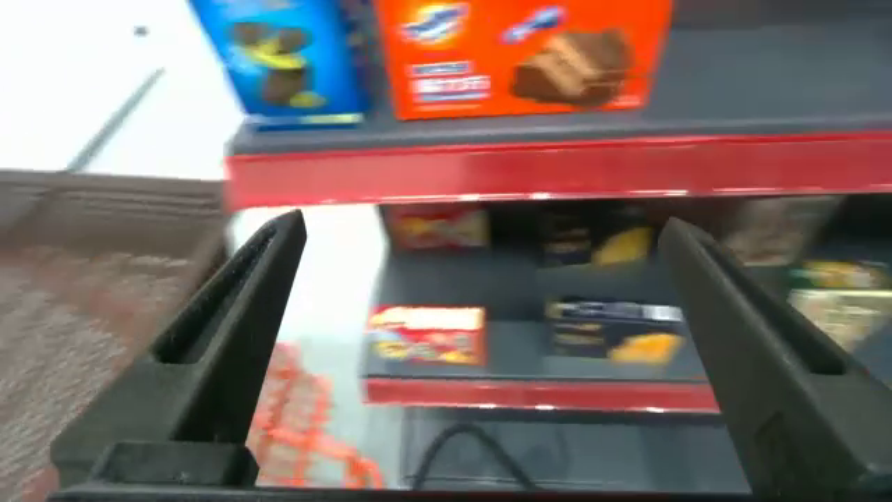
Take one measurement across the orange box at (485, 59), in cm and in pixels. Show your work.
Real size ≈ 17.5 cm
Endpoints: (386, 59), (657, 59)
Apparent size = 657 - 386 = 271 px
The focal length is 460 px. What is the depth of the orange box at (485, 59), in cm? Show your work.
Distance = focal length × real size / apparent size = 460 × 17.5 / 271 = 29.7 cm
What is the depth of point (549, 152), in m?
0.313
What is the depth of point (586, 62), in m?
0.298
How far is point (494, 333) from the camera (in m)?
0.767
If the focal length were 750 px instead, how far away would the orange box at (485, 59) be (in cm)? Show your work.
Distance = focal length × real size / apparent size = 750 × 17.5 / 271 = 48.4 cm
